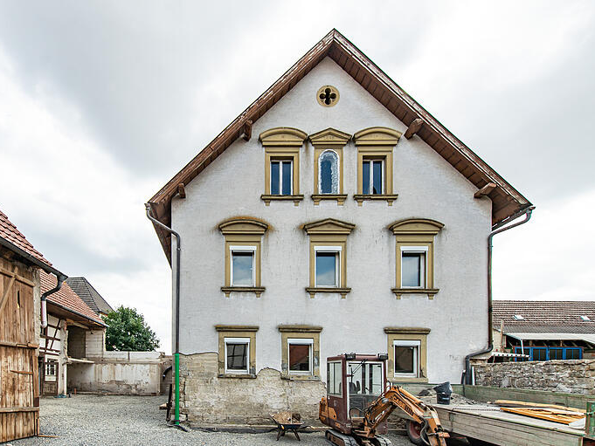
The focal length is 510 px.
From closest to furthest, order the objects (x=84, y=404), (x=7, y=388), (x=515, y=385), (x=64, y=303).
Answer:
(x=7, y=388)
(x=515, y=385)
(x=84, y=404)
(x=64, y=303)

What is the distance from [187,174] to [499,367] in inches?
385

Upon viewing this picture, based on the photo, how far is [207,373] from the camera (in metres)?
13.8

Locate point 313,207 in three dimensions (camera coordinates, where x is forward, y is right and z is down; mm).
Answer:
(14507, 448, -450)

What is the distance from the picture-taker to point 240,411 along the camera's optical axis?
13.6 m

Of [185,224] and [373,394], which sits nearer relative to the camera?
[373,394]

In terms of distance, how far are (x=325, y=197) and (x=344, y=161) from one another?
4.05 feet

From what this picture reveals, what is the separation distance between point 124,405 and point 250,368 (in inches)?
339

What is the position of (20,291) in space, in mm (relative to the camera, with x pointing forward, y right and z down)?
(11021, -5985, 1490)

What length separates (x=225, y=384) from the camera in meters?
13.8

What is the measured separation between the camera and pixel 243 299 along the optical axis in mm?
14111

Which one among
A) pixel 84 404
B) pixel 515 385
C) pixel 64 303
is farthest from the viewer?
pixel 64 303

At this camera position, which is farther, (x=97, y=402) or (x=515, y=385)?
(x=97, y=402)

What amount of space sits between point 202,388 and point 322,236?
17.3 feet

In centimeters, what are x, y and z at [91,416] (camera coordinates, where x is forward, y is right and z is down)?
(1541, -623, 586)

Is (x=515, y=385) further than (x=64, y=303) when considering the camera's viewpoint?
No

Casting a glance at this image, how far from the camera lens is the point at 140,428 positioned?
13075 mm

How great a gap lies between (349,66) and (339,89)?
2.31 feet

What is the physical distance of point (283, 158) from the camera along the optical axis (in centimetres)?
1479

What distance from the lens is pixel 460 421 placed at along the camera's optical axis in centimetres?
948

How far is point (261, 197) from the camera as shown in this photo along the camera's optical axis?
14.5 meters

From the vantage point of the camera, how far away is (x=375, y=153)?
1472 cm

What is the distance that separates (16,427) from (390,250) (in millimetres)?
9811
